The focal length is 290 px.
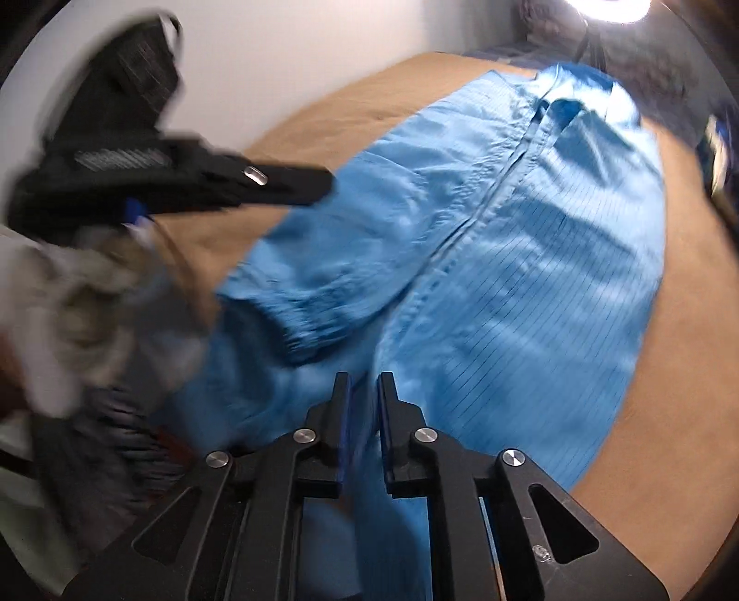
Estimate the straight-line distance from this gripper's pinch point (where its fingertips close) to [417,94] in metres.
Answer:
0.51

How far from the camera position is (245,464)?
2.56 inches

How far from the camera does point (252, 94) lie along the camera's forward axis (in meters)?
0.38

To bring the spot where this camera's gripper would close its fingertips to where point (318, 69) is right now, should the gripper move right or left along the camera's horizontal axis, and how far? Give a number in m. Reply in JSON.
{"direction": "left", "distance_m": 0.088}

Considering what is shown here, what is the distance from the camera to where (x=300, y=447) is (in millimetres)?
72

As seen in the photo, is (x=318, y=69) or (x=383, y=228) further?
(x=318, y=69)

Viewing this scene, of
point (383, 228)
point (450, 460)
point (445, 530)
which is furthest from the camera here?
point (383, 228)

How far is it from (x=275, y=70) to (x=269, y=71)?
0.46 inches

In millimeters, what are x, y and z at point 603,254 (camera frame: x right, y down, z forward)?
(202, -44, 169)

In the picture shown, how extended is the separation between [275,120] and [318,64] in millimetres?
152

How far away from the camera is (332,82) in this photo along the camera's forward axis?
1.494ft

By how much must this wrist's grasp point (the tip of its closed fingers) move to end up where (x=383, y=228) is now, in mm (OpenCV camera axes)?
(17, -104, 106)

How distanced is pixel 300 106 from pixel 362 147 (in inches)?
9.99

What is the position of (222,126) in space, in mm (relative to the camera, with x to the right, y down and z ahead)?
(-245, -318, 382)

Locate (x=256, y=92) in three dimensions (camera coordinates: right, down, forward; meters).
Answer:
(-0.190, -0.389, 0.379)

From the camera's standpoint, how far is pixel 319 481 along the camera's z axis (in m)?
0.06

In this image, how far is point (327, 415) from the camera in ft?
0.29

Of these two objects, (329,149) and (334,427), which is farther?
(329,149)

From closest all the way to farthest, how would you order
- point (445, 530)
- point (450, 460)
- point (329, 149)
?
point (445, 530) → point (450, 460) → point (329, 149)

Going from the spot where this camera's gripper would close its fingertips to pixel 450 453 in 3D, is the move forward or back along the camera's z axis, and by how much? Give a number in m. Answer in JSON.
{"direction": "back", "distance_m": 0.062}

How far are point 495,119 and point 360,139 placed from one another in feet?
0.64

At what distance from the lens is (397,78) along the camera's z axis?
1.546 ft

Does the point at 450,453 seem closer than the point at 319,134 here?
Yes

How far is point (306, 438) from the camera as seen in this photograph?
0.248ft

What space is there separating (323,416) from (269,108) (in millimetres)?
549

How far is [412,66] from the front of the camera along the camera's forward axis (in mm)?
507
